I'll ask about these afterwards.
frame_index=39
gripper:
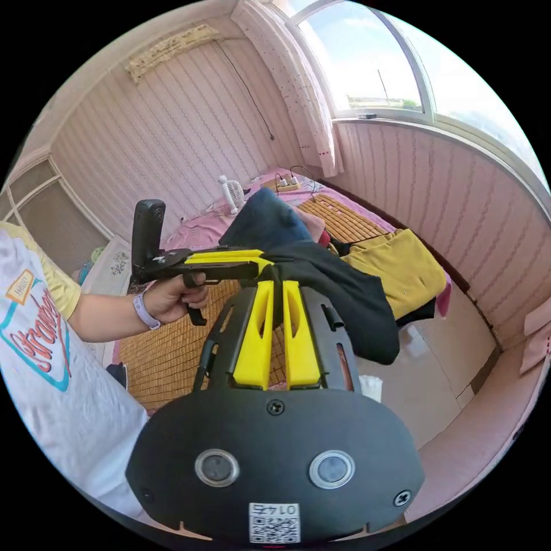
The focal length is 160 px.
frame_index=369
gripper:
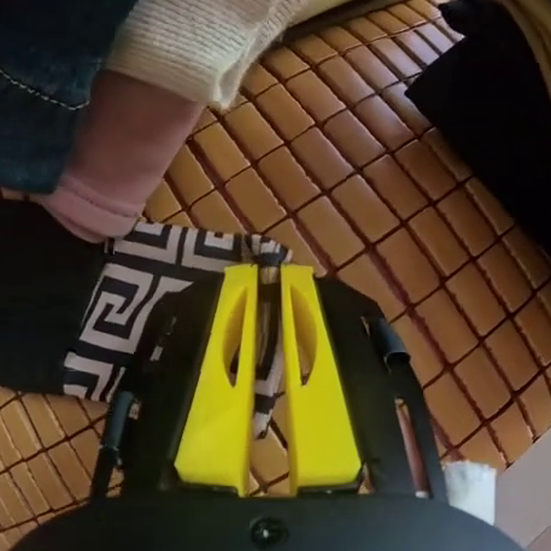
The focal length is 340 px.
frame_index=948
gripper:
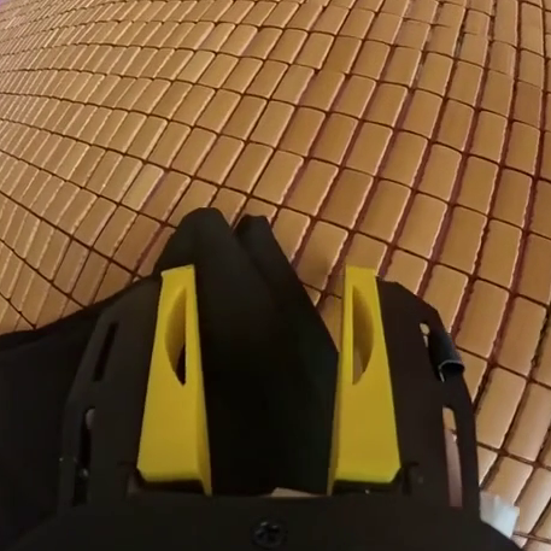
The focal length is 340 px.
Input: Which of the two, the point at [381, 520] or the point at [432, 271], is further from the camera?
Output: point at [432, 271]
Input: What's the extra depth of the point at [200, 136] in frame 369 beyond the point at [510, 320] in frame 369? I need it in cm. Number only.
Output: 2.8
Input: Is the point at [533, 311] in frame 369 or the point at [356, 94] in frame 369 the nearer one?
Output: point at [533, 311] in frame 369
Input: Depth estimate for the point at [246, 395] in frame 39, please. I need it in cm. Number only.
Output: 4.7
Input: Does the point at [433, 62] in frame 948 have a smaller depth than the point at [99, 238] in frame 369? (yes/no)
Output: No
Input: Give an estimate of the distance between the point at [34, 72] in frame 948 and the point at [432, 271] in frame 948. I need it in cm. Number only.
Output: 49.5
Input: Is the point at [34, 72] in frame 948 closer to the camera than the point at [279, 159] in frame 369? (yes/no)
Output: No
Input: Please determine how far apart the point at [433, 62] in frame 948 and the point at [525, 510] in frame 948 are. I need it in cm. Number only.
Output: 28.4
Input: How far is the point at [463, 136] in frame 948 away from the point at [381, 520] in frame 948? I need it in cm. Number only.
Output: 21.1
